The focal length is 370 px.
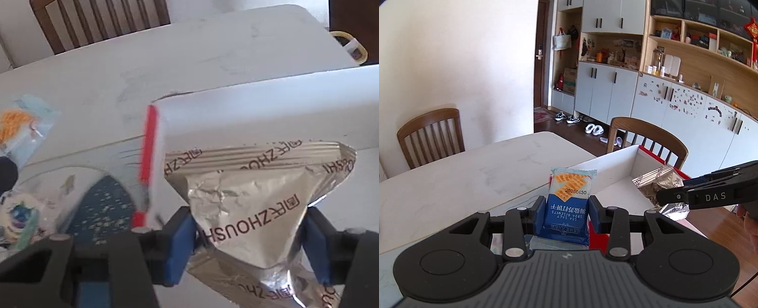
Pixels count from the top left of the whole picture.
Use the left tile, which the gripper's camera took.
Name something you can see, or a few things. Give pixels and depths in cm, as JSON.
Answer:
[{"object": "blue patterned mat", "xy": [102, 210], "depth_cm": 41.3}, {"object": "biscuit packet", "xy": [17, 131], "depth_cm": 19.3}, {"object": "crumpled silver snack packet", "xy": [258, 200], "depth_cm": 13.8}, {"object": "table", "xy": [225, 52], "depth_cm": 56.8}]

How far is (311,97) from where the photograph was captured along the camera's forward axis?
328mm

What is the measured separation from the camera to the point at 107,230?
15.46 inches

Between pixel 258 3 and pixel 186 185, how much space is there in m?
1.30

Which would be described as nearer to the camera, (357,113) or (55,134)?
(357,113)

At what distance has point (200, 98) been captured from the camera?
0.34 metres

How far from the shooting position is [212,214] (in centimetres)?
14.0

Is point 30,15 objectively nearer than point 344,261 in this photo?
No

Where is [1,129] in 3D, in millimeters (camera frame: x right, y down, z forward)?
(-113, -13, 202)

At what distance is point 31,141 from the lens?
19.5cm

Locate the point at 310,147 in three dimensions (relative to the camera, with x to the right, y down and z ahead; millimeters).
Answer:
(51, -2, 151)

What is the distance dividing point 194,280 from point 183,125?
0.474ft

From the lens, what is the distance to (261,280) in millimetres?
127

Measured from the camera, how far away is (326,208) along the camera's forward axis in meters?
0.34

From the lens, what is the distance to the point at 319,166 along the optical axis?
144 mm

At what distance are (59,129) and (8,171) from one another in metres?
0.37

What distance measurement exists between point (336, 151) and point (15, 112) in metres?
0.18

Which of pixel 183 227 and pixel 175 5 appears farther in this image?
pixel 175 5
